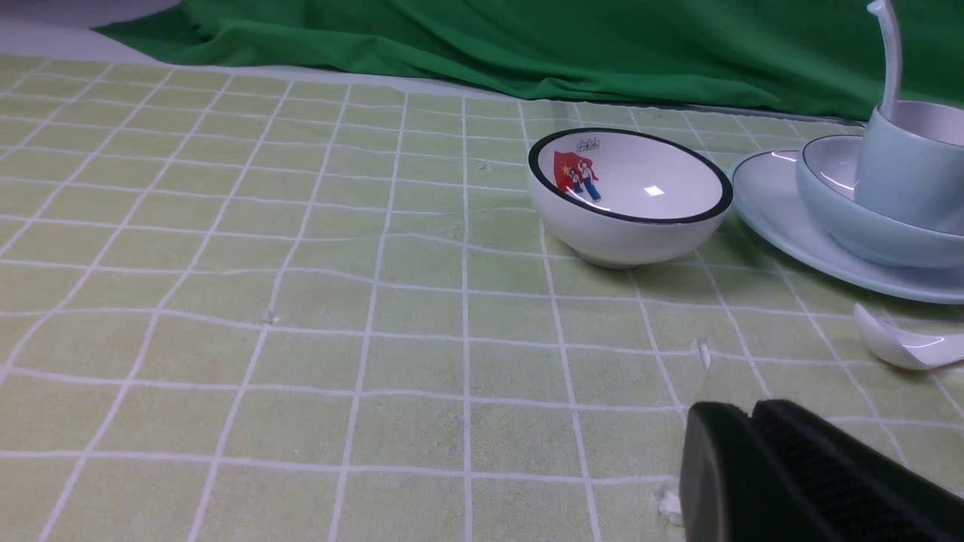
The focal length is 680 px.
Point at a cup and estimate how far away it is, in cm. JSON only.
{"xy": [908, 189], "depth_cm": 38.1}
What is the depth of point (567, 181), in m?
0.413
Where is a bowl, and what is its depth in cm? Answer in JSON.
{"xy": [630, 196], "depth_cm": 41.8}
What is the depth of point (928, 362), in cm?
33.9
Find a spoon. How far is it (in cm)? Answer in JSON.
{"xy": [912, 351], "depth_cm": 34.5}
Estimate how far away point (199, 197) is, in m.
0.414
